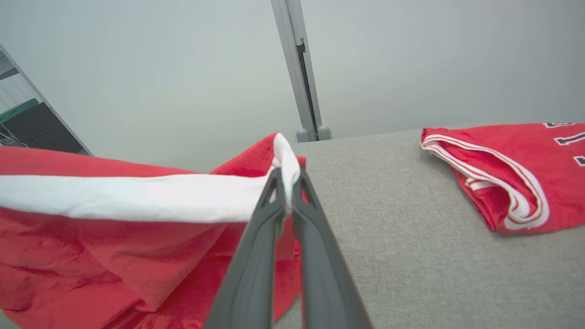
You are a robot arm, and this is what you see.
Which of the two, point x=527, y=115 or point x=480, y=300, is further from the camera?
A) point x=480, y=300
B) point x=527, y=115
B)
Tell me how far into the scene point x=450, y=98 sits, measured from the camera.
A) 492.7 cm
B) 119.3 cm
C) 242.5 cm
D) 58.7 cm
D)
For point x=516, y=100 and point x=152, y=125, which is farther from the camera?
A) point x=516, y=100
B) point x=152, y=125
B)
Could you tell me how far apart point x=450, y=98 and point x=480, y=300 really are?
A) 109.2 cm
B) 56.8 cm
B)
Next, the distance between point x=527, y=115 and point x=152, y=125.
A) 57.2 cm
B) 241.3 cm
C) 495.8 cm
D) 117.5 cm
D)
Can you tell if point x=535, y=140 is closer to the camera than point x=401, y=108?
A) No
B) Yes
B)
